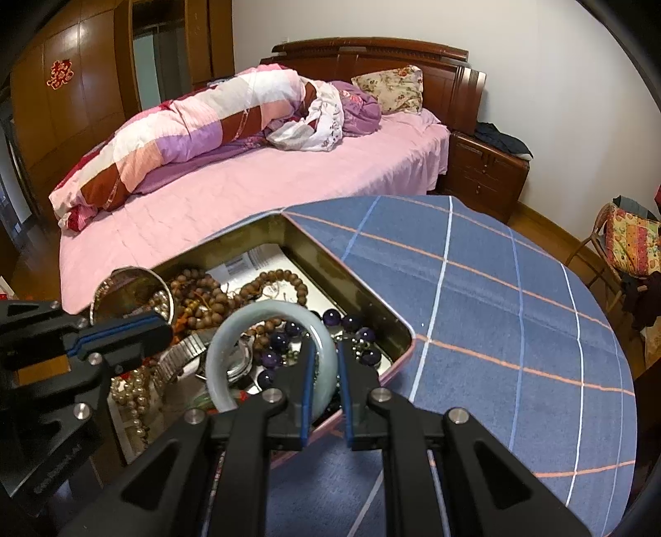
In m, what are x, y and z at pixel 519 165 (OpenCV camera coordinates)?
(1.127, -0.669, 1.007)

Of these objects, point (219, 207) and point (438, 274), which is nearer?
point (438, 274)

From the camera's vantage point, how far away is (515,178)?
1.06 metres

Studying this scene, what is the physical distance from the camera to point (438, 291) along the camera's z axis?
0.669 feet

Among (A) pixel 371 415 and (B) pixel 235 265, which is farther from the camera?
(B) pixel 235 265

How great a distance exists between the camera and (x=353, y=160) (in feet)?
2.50

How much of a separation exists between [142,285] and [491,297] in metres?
0.29

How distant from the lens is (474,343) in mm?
171

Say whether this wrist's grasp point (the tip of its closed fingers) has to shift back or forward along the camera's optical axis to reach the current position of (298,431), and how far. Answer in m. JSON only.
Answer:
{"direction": "back", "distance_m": 0.062}

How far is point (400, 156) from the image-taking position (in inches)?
33.38

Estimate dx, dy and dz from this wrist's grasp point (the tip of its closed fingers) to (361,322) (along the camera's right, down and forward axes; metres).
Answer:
(0.025, -0.009, 0.041)

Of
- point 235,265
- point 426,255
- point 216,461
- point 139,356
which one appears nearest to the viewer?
point 216,461

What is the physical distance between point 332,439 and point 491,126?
1.96m

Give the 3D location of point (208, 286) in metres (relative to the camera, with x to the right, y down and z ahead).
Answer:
(-0.084, 0.003, 0.175)

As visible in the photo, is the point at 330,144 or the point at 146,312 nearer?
the point at 146,312

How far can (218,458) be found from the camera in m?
0.06

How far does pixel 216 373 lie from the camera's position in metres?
0.12

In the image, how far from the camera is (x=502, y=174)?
1115 millimetres

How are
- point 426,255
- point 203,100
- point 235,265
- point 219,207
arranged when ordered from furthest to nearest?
point 203,100
point 219,207
point 426,255
point 235,265

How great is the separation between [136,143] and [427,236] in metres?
0.86

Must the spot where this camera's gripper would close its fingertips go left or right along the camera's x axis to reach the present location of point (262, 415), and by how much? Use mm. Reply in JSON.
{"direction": "left", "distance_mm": 19}

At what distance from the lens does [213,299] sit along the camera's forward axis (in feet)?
0.55

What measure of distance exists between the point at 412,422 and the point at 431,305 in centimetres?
14.8

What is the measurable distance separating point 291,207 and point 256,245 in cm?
9.1

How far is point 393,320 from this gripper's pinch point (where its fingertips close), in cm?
4.4

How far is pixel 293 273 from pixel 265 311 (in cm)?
7.2

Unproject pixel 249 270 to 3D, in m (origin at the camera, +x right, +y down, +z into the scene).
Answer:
(-0.061, -0.010, 0.208)
